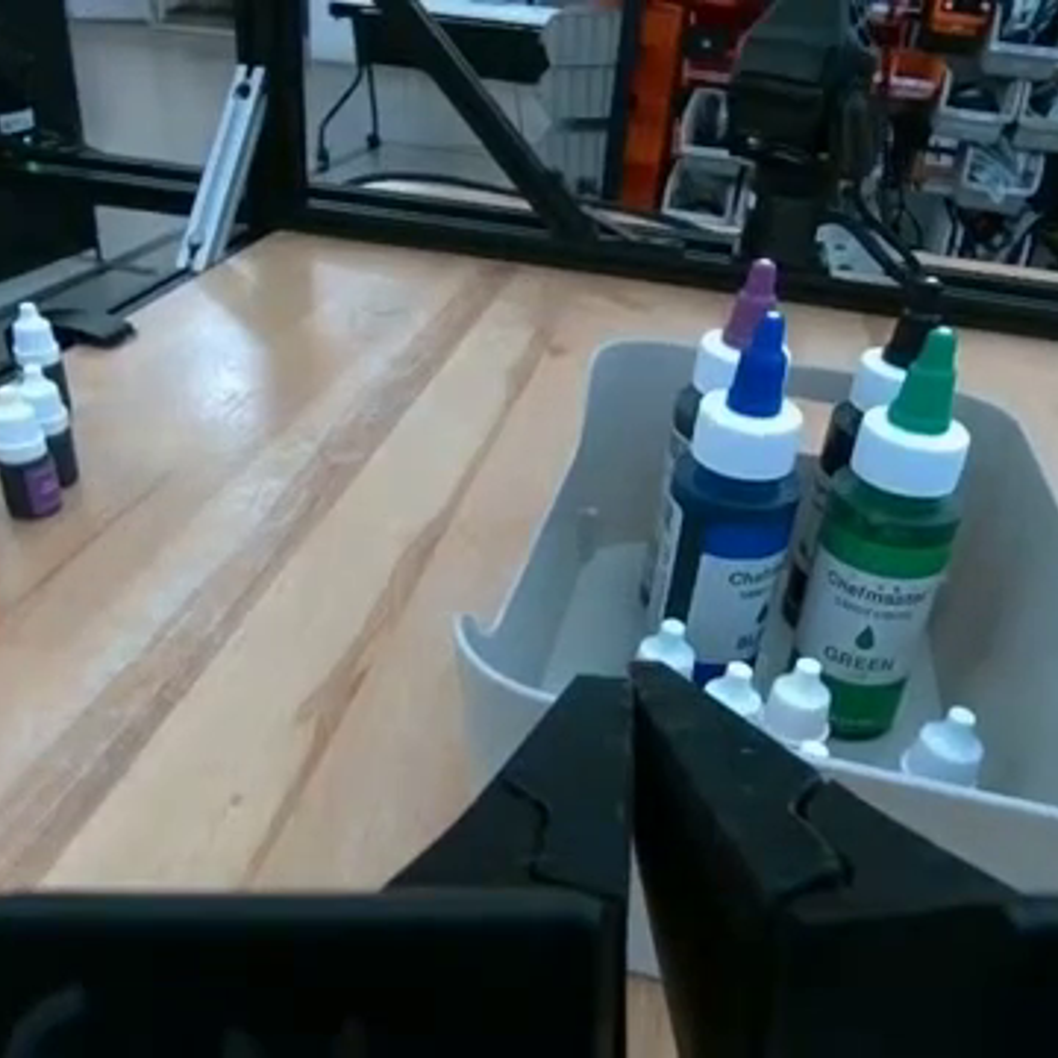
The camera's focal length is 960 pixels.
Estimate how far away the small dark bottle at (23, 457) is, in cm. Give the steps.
Actual span: about 5.0 cm
Edges: (5, 386), (39, 520)
Span in the image = sqrt((39 - 5)^2 + (520 - 386)^2) = 138 px
Distance = focal length * actual span / span in the image = 960 * 5.0 / 138 = 34.8 cm
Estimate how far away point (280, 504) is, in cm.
37.9
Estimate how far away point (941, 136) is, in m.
1.94
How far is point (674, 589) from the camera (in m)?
0.26
